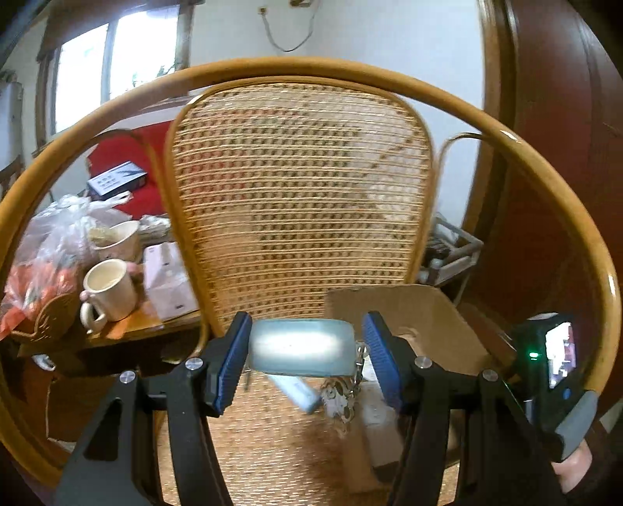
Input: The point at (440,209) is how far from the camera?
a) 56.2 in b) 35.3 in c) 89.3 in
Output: b)
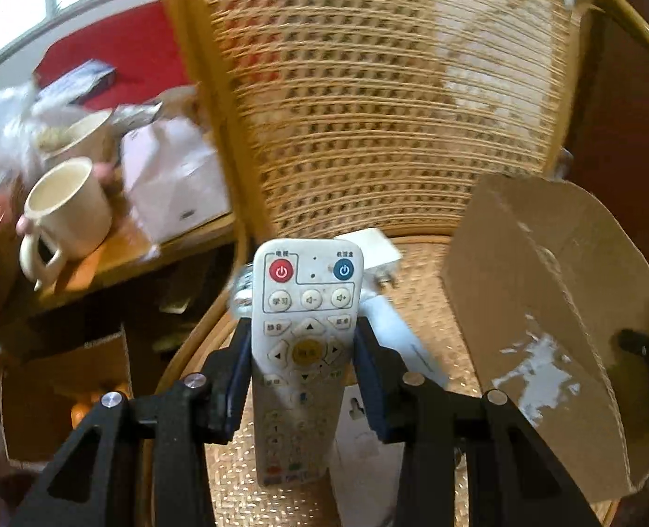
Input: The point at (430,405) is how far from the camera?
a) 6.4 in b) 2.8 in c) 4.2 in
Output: b)
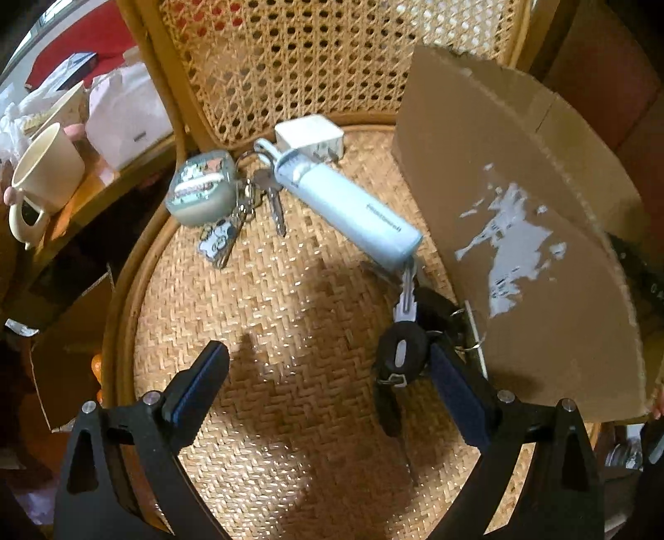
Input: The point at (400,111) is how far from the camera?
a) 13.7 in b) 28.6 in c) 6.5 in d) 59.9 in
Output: c)
